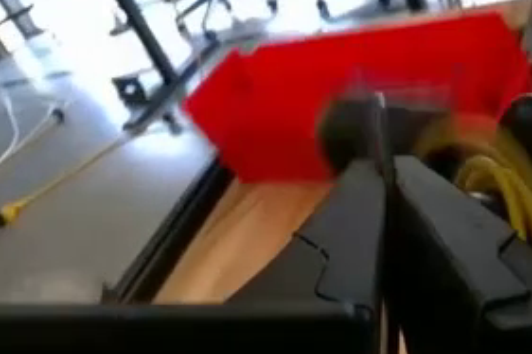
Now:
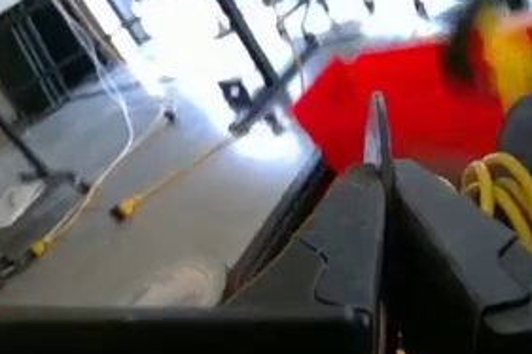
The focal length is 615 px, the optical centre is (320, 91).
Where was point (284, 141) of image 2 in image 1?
[183, 140]
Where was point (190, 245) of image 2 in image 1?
[77, 251]
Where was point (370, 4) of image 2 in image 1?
[273, 4]
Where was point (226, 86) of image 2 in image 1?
[120, 83]
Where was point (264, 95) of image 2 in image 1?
[162, 93]
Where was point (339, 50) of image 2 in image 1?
[240, 46]
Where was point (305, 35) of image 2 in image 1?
[206, 32]
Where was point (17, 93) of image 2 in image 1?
out of view
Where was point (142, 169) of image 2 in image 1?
[27, 171]
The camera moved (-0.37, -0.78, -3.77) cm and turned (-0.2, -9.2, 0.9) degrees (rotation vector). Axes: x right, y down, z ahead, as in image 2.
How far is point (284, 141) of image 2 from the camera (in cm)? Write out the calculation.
Match in image 1: (183, 140)
Lens distortion: small
Corrected for the turn = (183, 140) rotated by (0.2, 9.2, -0.9) degrees = (285, 138)
Disparity in y = 138 - 141 = -3 px, too small to triangulate
Estimated depth ≈ 273.5 cm
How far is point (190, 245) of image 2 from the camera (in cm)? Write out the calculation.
Match in image 1: (77, 251)
Lens distortion: small
Corrected for the turn = (77, 251) rotated by (0.2, 9.2, -0.9) degrees = (188, 244)
Disparity in x = 188 - 190 = -2 px, too small to triangulate
Estimated depth ≈ 234.0 cm
